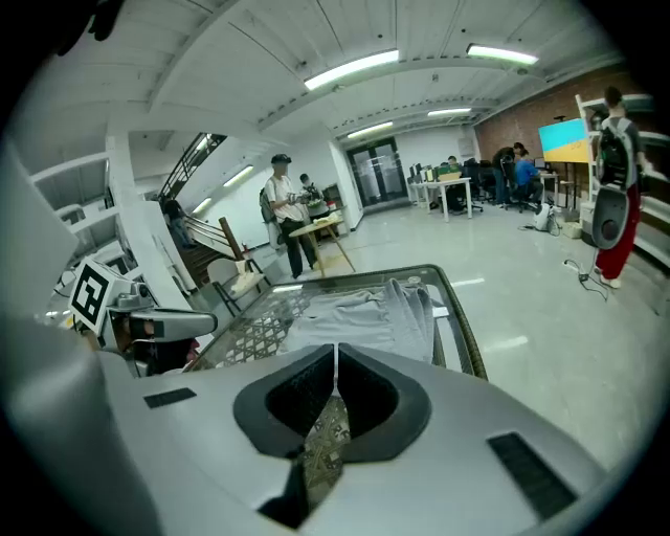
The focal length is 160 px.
- the spot at (x=336, y=288) depth from viewpoint: 46 cm
- the spot at (x=296, y=223) depth from viewpoint: 207 cm
- the spot at (x=436, y=311) depth from viewpoint: 27 cm
- the spot at (x=436, y=211) depth from viewpoint: 341 cm
- the spot at (x=232, y=135) depth from viewpoint: 194 cm
- the spot at (x=272, y=266) depth from viewpoint: 263 cm
- the spot at (x=285, y=210) depth value: 195 cm
